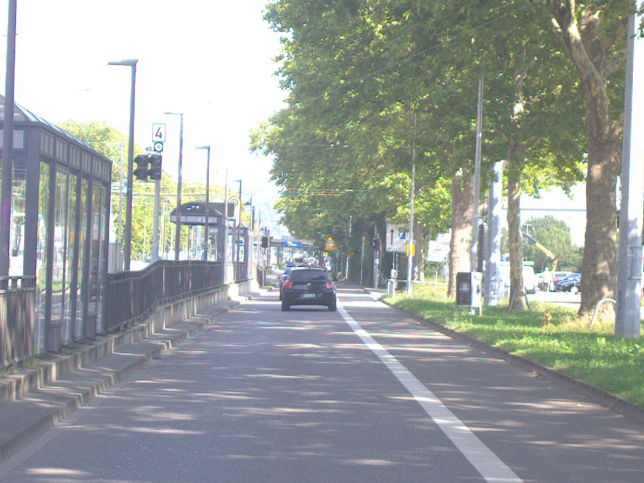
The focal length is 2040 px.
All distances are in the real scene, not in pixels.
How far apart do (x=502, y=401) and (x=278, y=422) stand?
12.6ft

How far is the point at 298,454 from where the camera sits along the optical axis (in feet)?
53.5

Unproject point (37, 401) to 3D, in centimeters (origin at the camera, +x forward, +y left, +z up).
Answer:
(1951, 274, -154)

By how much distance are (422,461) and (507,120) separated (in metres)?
40.7

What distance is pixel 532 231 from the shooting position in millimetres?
60639

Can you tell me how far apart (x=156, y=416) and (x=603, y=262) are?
25842 millimetres

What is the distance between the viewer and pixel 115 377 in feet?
80.2

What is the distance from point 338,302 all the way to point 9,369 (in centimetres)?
4638

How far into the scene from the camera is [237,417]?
20.1 m

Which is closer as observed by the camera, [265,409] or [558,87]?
[265,409]

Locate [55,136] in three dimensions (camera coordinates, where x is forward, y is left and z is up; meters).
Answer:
(21.73, 2.85, 1.11)

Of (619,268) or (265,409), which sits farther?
(619,268)

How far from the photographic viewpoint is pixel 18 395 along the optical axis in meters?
18.4

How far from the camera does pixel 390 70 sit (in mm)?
60102

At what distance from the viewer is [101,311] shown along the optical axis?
26954mm

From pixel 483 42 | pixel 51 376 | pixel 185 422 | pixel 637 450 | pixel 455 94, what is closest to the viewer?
pixel 637 450

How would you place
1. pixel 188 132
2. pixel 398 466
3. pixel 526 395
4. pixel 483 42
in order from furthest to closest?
pixel 483 42, pixel 188 132, pixel 526 395, pixel 398 466

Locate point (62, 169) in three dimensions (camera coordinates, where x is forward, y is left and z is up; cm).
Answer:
(2277, 291, 80)

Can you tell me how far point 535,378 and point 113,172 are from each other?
6.37 metres

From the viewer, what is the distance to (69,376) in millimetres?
22434

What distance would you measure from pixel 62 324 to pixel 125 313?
759 cm

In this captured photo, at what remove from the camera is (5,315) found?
60.5 ft

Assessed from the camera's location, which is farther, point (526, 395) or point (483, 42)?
point (483, 42)
